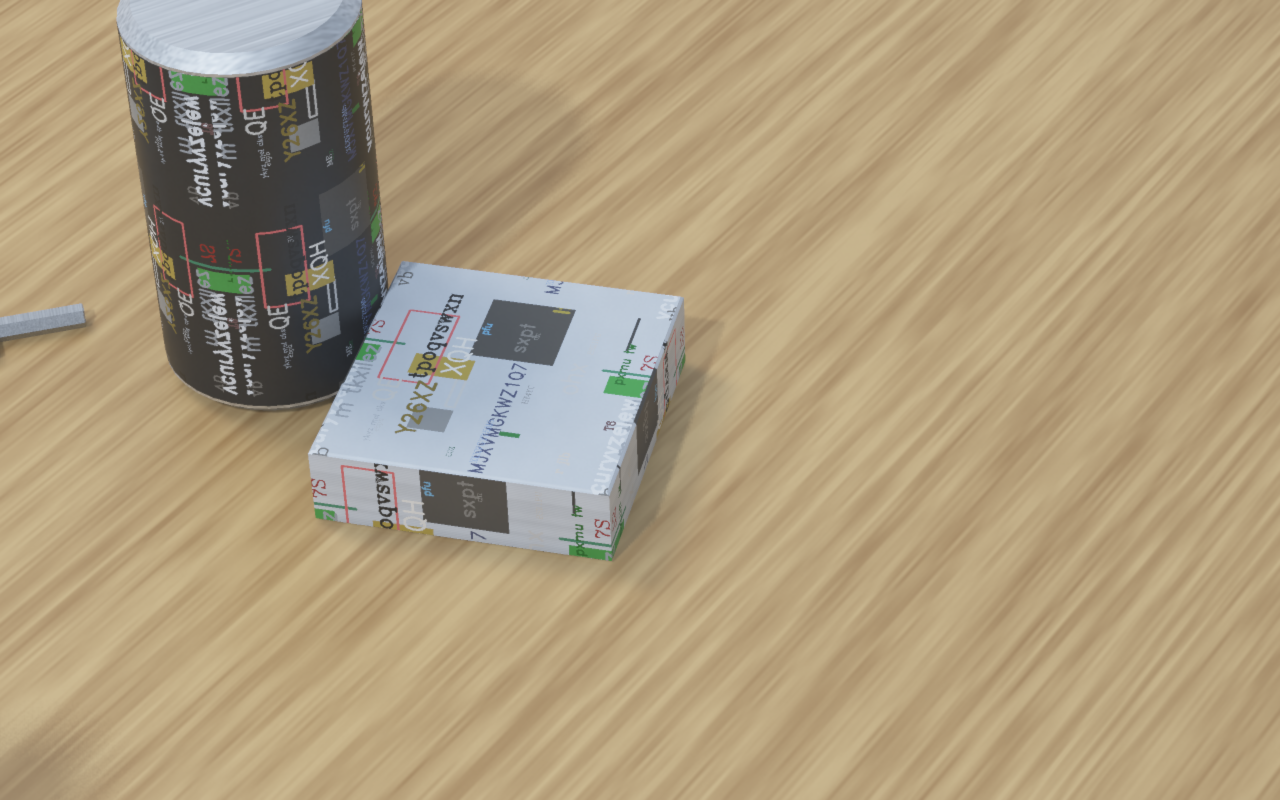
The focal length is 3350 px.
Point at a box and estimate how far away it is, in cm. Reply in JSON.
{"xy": [500, 410], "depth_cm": 91.6}
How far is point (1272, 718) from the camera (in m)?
0.853
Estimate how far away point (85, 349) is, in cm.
98.2
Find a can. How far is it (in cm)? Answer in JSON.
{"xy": [257, 190], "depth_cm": 90.4}
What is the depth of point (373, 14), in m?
1.116
